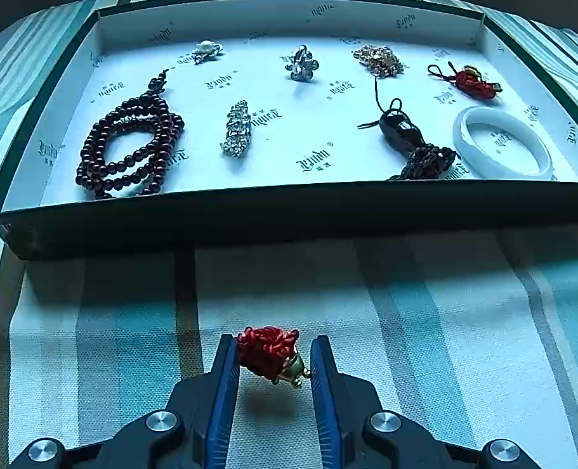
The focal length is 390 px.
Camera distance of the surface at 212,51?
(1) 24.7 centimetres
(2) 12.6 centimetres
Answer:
(1) 24.7 centimetres
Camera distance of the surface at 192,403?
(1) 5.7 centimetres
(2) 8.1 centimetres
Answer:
(2) 8.1 centimetres
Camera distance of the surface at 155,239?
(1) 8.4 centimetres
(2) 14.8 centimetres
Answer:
(2) 14.8 centimetres
